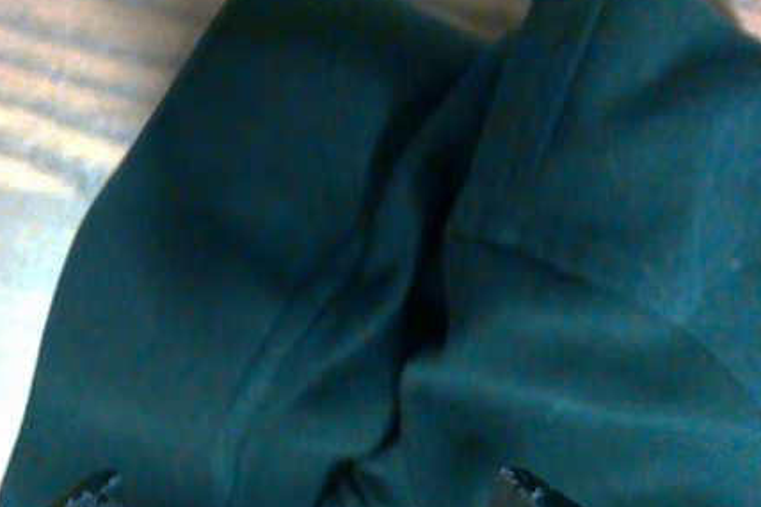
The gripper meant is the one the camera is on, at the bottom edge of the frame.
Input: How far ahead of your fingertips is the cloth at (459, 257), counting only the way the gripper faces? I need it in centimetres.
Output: 6.9
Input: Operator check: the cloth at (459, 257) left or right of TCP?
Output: right
